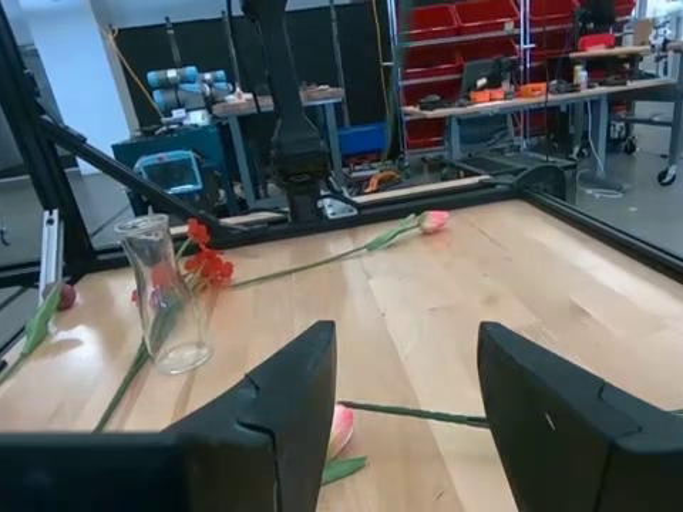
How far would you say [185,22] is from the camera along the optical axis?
416.3 centimetres

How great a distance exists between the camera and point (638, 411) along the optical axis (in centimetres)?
6.2

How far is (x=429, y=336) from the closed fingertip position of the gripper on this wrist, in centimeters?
33.8

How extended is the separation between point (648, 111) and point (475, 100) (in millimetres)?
1820

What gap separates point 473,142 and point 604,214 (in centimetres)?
104.5

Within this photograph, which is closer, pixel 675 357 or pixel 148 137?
pixel 675 357

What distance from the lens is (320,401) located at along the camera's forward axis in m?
0.084

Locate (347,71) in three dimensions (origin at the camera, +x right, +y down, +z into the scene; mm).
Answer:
(64, -1666, 4168)

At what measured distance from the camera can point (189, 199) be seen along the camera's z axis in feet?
8.575

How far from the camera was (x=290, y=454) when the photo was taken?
6.4cm

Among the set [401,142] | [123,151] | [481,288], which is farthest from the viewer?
[401,142]

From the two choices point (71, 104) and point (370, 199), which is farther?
point (71, 104)

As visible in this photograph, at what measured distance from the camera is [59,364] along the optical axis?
490 millimetres

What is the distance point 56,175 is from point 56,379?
34.6cm

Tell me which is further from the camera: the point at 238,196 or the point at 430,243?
the point at 238,196

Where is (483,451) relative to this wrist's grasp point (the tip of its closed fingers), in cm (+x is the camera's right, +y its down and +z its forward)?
(7.8, 11.1, 19.1)

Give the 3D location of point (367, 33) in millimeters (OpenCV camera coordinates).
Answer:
(237, -1962, 4046)

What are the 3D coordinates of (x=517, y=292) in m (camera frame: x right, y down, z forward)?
(0.190, 0.039, 0.485)

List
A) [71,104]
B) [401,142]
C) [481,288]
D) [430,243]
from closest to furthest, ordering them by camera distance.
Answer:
1. [481,288]
2. [430,243]
3. [401,142]
4. [71,104]

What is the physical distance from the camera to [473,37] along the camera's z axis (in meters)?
3.689

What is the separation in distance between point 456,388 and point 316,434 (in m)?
0.305

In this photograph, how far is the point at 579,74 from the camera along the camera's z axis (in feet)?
10.137

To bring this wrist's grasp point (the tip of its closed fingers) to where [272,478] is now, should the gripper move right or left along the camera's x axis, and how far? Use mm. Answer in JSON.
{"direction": "left", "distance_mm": 25}

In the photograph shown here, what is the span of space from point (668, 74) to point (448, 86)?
159.2 cm

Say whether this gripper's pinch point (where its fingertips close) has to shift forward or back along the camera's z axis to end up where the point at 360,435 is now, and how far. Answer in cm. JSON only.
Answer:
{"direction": "forward", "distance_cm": 22.2}

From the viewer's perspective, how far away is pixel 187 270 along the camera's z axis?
0.626 metres

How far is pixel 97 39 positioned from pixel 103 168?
194.58 inches
